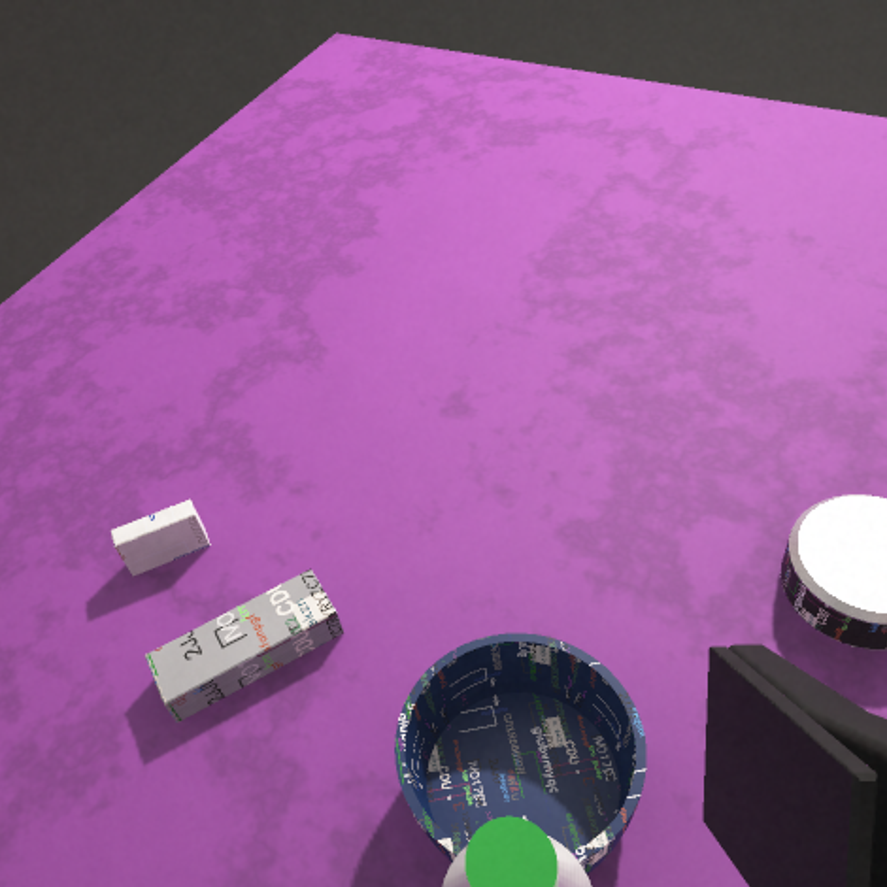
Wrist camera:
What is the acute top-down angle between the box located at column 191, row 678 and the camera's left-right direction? 30 deg
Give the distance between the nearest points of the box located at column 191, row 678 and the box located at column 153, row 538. 7.2 cm
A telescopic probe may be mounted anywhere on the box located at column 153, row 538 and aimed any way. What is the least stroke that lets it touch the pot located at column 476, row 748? 19.8 cm
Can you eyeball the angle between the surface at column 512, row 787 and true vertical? 90 deg
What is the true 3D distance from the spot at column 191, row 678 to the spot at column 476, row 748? 16.4 cm
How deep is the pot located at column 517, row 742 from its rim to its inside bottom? 4.7 cm
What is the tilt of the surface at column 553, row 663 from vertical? 5 deg
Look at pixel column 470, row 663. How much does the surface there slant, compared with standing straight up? 5 deg
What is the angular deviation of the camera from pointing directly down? 42 deg
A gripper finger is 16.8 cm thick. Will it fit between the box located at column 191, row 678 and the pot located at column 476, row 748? no
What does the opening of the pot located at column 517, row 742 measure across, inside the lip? 10.9 cm
